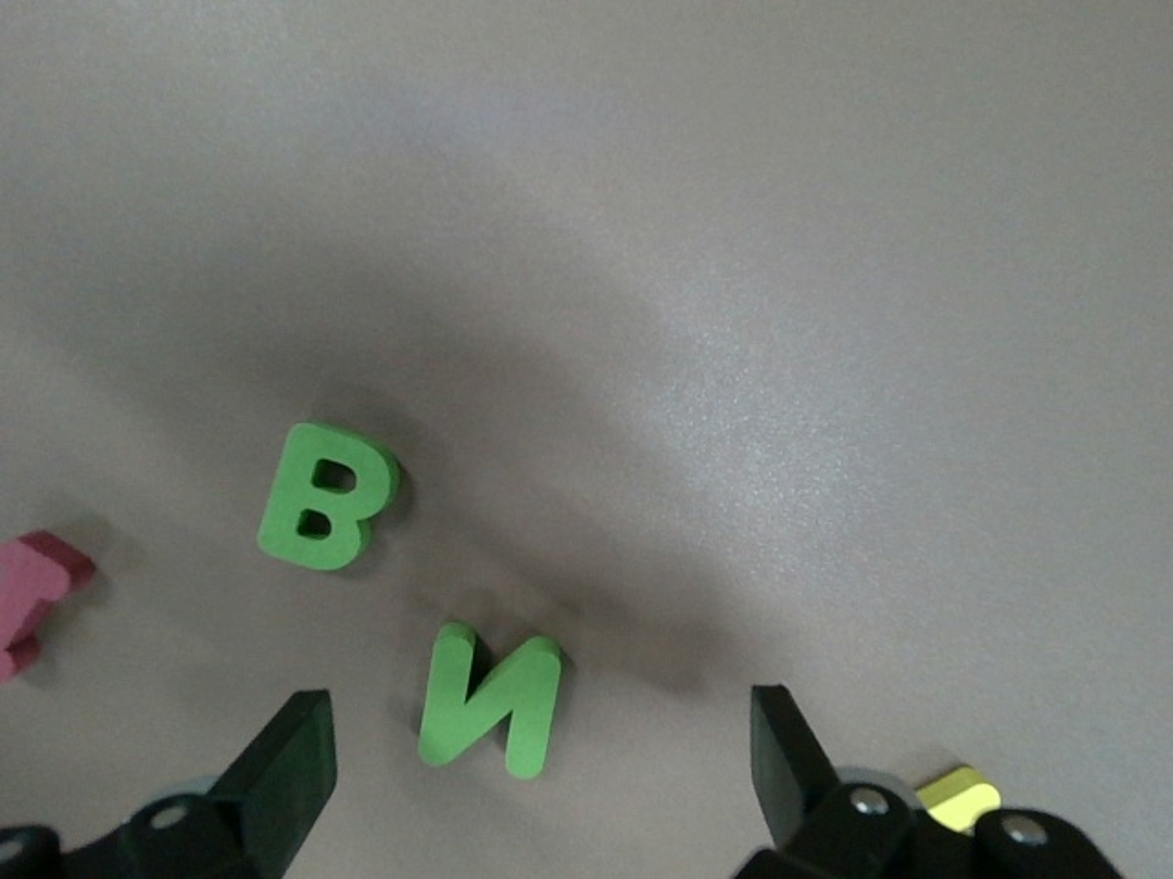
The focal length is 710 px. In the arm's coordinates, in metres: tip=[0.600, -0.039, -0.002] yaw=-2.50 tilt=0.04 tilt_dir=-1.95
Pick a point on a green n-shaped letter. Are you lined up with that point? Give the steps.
Green n-shaped letter: pixel (519, 691)
Going straight down, the gripper lands at: (543, 700)
Error right in the image ≈ -0.005 m
Error up in the image ≈ 0.003 m
Image right, in the arm's axes = (cos(yaw), sin(yaw)) = (cos(-2.50), sin(-2.50)) = (-0.801, -0.598)
Image up, in the arm's axes = (-sin(yaw), cos(yaw)) = (0.598, -0.801)
Move = error right * image right + error up * image up = -0.005 * (-0.801, -0.598) + 0.003 * (0.598, -0.801) = (0.006, 0.001) m
Goal = tip + move = (0.600, -0.039) + (0.006, 0.001) = (0.606, -0.038) m
Distance to move = sqrt(0.006^2 + 0.001^2) = 0.006 m
Lined up (within 0.02 m)? 0.006 < 0.02, so yes
